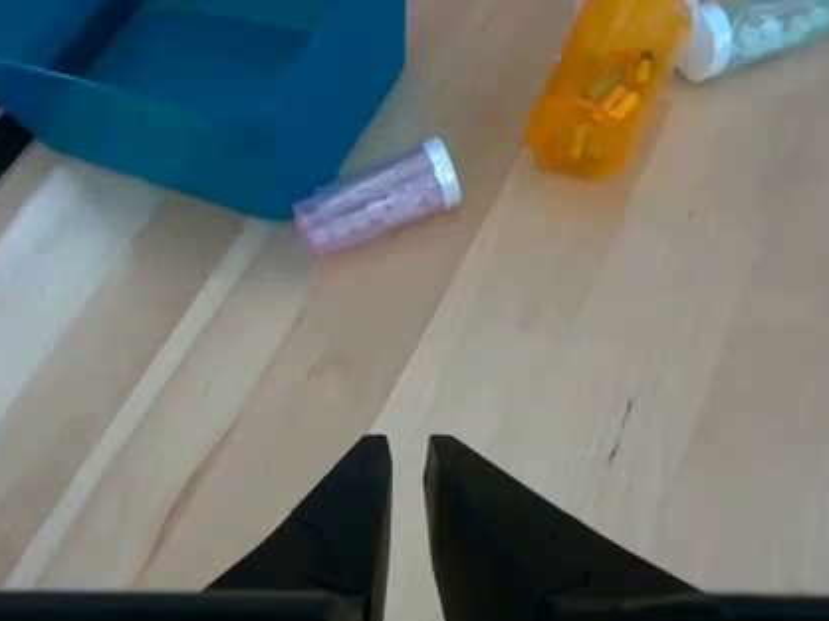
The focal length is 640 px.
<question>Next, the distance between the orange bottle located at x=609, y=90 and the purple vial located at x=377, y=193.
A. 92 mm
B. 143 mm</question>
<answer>A. 92 mm</answer>
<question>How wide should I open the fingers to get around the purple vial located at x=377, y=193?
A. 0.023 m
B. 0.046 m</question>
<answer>A. 0.023 m</answer>
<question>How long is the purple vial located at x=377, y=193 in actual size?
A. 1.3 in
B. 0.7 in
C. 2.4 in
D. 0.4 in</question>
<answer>C. 2.4 in</answer>
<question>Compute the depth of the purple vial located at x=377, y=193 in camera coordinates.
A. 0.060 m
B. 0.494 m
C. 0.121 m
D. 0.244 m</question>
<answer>D. 0.244 m</answer>
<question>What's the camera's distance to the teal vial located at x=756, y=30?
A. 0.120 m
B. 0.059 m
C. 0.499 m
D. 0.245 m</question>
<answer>D. 0.245 m</answer>
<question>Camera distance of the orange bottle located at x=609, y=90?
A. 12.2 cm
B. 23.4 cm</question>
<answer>B. 23.4 cm</answer>
